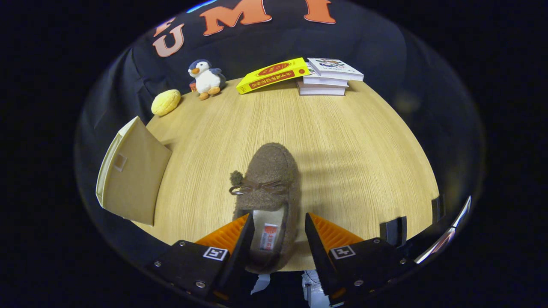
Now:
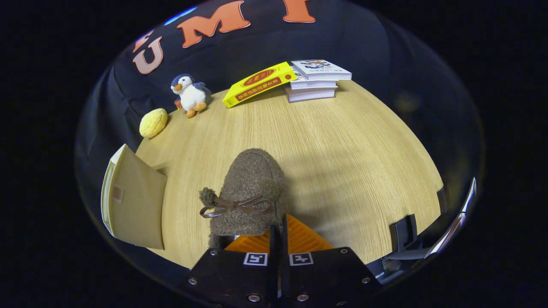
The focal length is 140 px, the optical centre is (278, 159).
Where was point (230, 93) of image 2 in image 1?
[244, 81]
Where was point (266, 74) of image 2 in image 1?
[281, 67]
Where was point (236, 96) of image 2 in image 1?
[250, 84]
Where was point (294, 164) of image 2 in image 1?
[297, 150]
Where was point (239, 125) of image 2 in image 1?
[248, 110]
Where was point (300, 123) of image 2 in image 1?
[308, 115]
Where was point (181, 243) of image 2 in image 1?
[172, 217]
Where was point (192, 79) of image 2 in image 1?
[209, 65]
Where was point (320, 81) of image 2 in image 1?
[332, 78]
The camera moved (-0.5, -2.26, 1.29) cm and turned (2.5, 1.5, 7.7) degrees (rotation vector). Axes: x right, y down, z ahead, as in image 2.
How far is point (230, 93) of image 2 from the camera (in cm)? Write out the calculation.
Match in image 1: (244, 81)
Lens distortion: too large to triangulate
Depth ≈ 43.1 cm
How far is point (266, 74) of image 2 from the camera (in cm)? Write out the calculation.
Match in image 1: (281, 67)
Lens distortion: too large to triangulate
Depth ≈ 39.9 cm
